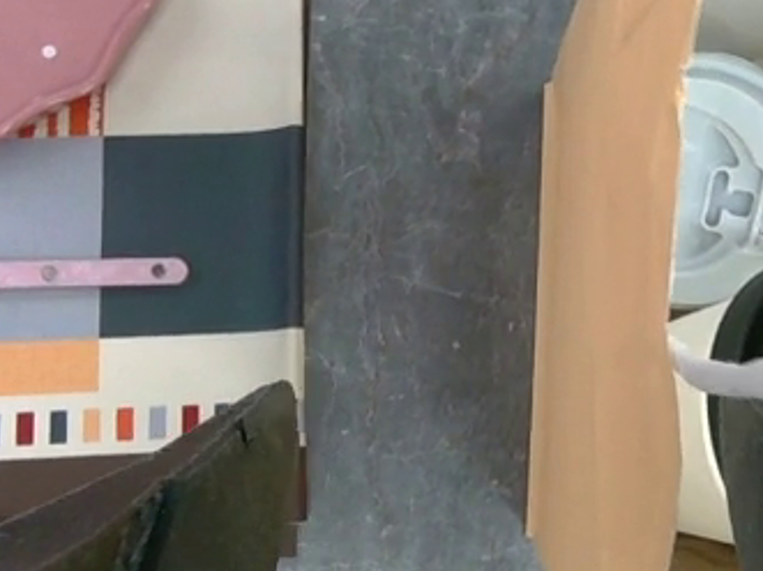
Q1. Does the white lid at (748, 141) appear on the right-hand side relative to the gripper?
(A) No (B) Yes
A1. (B)

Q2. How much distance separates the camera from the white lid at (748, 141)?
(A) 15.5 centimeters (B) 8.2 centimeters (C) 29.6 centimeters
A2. (C)

